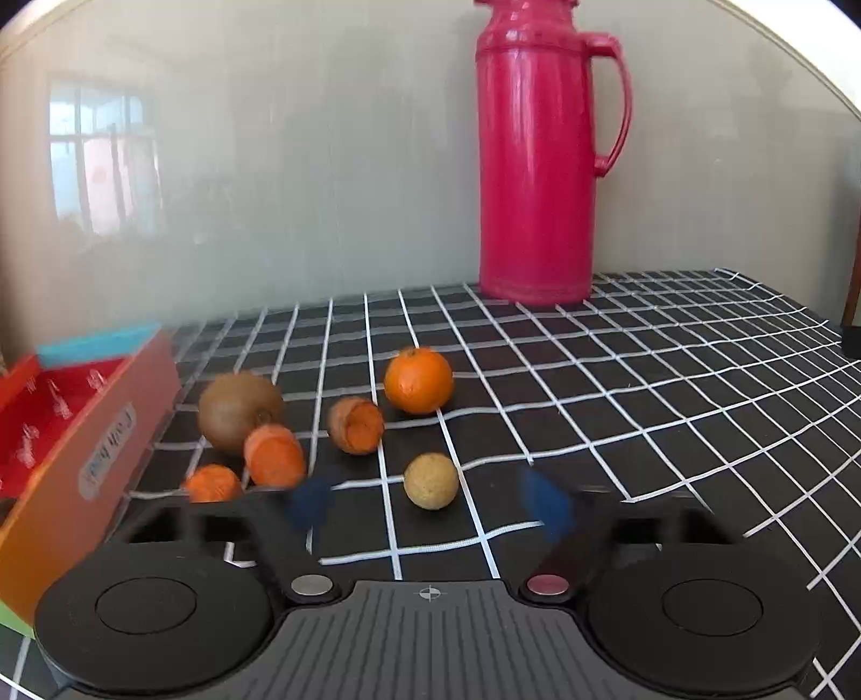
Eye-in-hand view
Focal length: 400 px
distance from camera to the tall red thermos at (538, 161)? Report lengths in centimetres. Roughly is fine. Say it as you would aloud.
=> Thirty-five centimetres.
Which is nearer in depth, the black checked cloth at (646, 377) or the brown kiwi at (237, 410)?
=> The brown kiwi.
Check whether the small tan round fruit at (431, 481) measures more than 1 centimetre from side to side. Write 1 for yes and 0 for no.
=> 1
